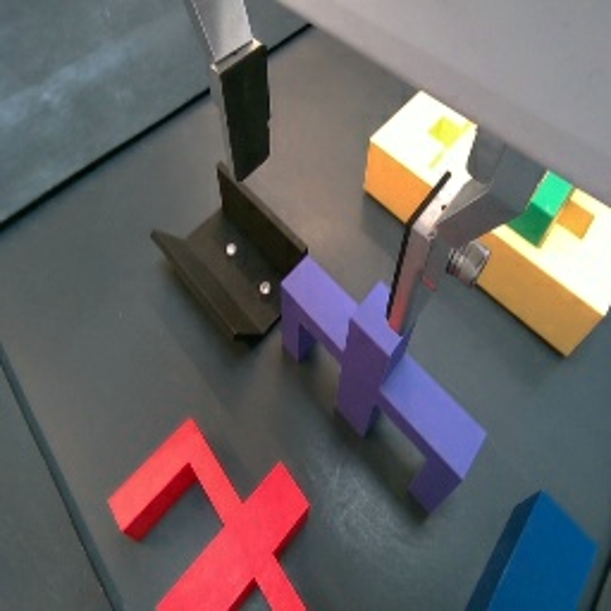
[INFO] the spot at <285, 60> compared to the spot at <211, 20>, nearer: The spot at <211, 20>.
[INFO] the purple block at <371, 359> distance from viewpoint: 23.2 cm.
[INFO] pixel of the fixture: <227, 263>
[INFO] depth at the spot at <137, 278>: 36.6 cm.
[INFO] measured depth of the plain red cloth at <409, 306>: Plain red cloth not visible.
